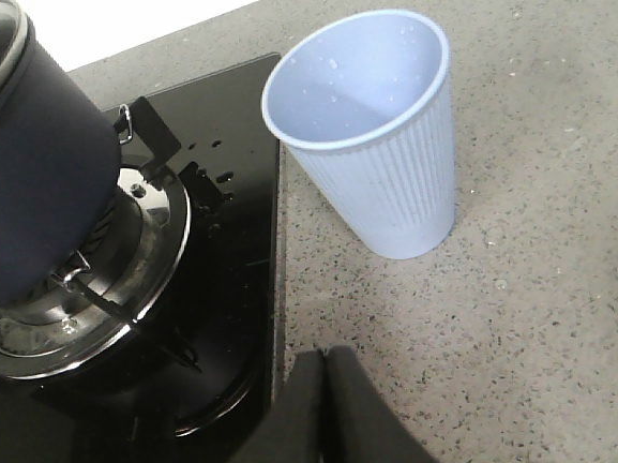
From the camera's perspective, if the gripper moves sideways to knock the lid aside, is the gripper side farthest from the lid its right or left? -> right
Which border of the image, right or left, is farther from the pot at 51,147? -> right
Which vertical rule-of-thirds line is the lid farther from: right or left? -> right
